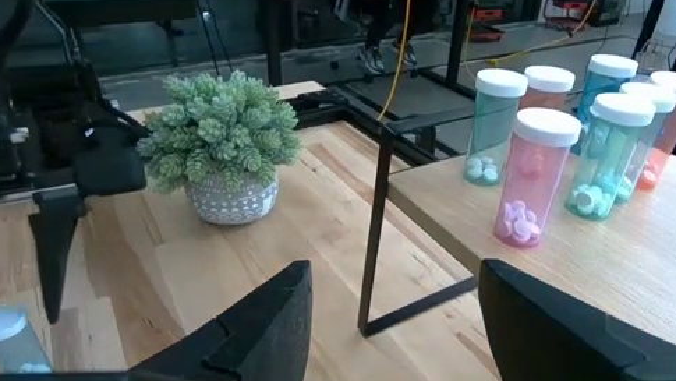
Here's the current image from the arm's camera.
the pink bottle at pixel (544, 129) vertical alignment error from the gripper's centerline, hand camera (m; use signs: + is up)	0.02
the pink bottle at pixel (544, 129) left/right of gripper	right
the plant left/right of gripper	left
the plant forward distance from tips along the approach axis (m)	0.29
